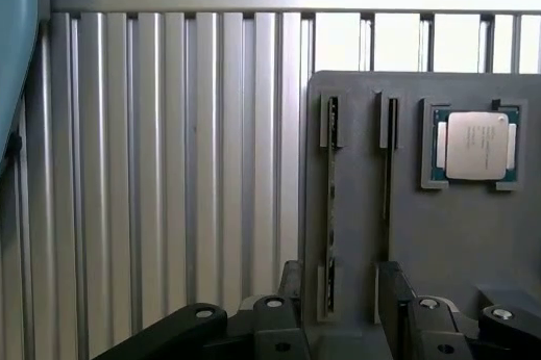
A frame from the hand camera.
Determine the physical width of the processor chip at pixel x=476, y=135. 3.9 centimetres
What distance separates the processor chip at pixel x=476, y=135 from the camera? 25.4 centimetres
